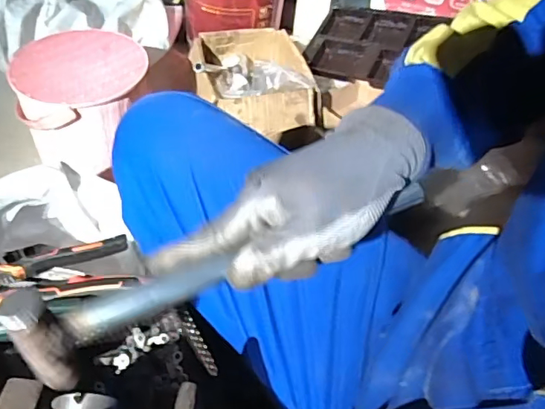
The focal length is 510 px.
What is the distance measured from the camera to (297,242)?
30.1 centimetres

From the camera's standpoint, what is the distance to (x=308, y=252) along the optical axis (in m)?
0.303

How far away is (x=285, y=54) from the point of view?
1.289m

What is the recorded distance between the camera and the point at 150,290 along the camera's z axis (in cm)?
30.4

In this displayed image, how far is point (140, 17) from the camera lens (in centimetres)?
120.3

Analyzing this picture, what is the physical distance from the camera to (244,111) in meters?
1.039

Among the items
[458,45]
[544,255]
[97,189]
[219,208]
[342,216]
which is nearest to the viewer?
[544,255]

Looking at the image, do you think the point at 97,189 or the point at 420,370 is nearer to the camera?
the point at 420,370

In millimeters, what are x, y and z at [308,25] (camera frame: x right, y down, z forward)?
(92, -500, 1430)

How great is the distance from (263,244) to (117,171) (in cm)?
21.4

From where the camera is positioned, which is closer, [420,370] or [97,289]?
[420,370]

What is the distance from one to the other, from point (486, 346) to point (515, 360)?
0.068 feet

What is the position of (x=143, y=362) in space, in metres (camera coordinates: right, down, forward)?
(-0.116, 0.139, 0.448)

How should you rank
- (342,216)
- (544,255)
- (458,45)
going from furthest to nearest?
1. (458,45)
2. (342,216)
3. (544,255)

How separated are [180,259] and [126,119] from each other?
0.213 meters

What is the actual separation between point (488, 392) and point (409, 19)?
3.588 ft

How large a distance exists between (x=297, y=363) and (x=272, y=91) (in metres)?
0.748

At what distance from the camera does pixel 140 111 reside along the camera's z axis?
0.466 meters

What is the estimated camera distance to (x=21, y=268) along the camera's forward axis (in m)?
0.487

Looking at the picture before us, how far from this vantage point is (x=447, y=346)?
299 millimetres

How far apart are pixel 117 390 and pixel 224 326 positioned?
0.346ft

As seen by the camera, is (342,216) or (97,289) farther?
(97,289)

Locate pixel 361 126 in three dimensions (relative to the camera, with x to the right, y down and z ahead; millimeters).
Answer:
(54, -49, 329)
